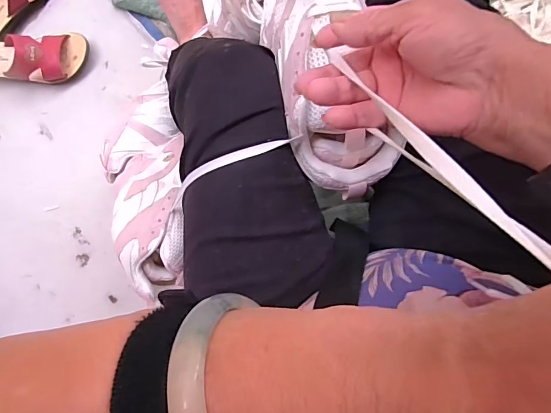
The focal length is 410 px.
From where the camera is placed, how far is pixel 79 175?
2.421 ft

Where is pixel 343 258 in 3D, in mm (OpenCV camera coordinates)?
(57, 46, 384)

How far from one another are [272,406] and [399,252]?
271 mm

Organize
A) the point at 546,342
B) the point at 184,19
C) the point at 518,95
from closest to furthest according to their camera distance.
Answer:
the point at 546,342 < the point at 518,95 < the point at 184,19

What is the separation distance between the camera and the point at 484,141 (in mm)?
255

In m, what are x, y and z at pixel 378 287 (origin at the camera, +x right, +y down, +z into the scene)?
(0.075, 0.062, 0.335)

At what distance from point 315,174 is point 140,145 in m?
0.30

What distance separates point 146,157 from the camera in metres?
0.56

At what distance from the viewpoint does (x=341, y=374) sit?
118 millimetres

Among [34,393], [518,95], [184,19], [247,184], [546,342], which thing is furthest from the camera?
[184,19]

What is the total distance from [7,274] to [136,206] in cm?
45.4

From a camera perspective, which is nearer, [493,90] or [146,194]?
[493,90]

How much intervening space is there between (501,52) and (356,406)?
0.19 meters

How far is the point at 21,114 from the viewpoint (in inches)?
28.51

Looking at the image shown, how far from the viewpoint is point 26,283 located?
2.447 feet

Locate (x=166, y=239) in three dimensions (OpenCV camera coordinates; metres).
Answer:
(-0.130, 0.038, 0.470)

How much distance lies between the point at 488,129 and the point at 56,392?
24.2cm

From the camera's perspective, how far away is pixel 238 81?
1.171 feet

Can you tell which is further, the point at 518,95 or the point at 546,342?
the point at 518,95

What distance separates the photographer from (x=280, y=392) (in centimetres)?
11.6

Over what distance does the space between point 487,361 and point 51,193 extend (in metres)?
0.79

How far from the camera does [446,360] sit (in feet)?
0.38

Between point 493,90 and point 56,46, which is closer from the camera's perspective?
point 493,90
